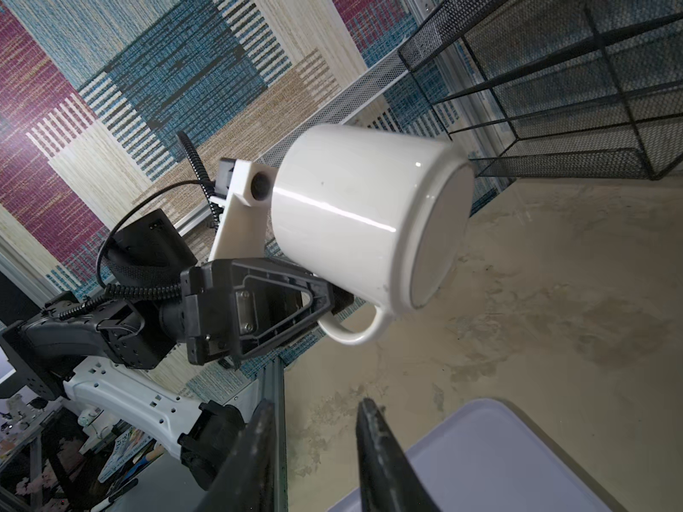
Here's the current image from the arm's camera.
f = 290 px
(1) Give me the depth of the spot at pixel (x=458, y=135). (Unit: metres) Format: JSON
Solution: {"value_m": 0.738}
(2) camera to the mug at (x=368, y=212) distance pls
(Unit: metres) Format: JSON
Solution: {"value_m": 0.124}
(3) Distance between the mug at (x=368, y=212) and the spot at pixel (x=568, y=128) please
(Unit: metres) Format: JSON
Solution: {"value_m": 0.619}
(4) depth of the spot at pixel (x=494, y=234) relative to the spot at pixel (x=64, y=304), how much more
(Unit: metres) Format: JSON
Solution: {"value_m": 0.238}
(5) How much farther than the spot at pixel (x=424, y=437) is the spot at pixel (x=568, y=128) from the camera (metres)? Format: JSON
Solution: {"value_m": 0.204}
(6) How far do you reckon the spot at pixel (x=67, y=86) is from the spot at pixel (x=494, y=234) (metres)? Format: JSON
Solution: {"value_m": 0.904}
(7) What is the depth value of the spot at pixel (x=67, y=86) (metres)? Format: JSON
Solution: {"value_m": 0.530}
